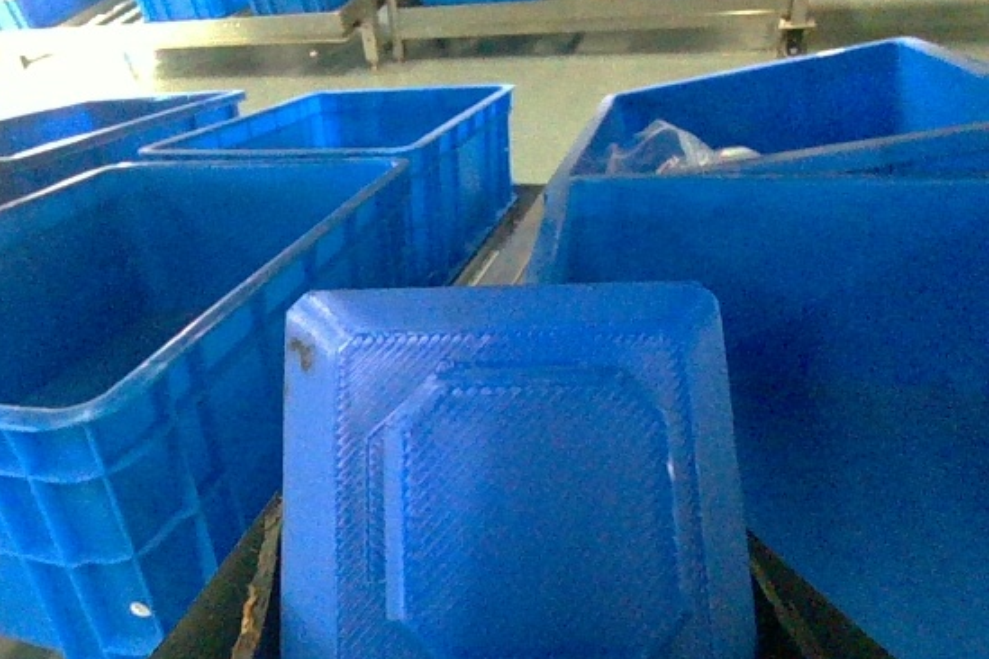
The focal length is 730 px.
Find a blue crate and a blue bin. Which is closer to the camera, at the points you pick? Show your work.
Blue crate: at (474, 431), depth ~ 6.5 cm
Blue bin: at (114, 425), depth ~ 30.0 cm
Compare the depths: 6.5 < 30.0
Closer: blue crate
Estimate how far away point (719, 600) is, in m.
0.065
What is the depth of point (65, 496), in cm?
30.6
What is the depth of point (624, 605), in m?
0.065
